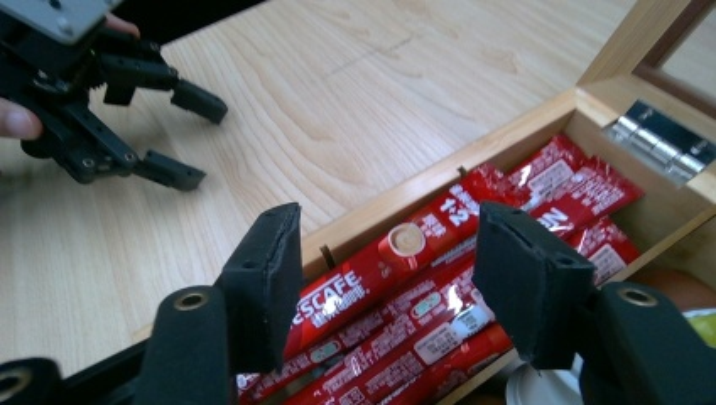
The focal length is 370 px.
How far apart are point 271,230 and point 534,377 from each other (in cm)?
10.6

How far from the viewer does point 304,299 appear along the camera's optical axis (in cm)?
14.6

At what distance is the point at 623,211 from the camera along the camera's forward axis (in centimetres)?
17.4

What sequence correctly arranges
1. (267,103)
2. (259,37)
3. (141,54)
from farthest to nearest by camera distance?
(259,37) → (267,103) → (141,54)

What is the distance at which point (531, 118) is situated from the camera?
0.574 ft

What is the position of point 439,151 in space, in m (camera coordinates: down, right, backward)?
(-0.037, 0.059, -0.263)

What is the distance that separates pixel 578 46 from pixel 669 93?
180 mm

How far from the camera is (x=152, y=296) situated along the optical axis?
0.228 meters

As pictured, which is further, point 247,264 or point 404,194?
point 404,194

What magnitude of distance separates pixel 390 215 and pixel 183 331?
10.7 cm

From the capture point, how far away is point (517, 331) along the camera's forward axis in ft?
0.259

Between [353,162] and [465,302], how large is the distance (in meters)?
0.150

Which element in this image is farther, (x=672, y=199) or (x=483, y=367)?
(x=672, y=199)

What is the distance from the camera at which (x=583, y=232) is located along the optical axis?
0.527 ft

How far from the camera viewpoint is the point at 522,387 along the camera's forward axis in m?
0.130

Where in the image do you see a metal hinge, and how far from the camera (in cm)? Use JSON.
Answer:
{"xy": [664, 152], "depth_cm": 15.7}

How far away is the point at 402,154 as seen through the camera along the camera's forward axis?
0.266m

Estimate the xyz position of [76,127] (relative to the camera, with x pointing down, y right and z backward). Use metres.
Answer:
(-0.045, -0.170, -0.221)

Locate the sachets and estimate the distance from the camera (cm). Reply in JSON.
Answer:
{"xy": [384, 279], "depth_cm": 14.3}
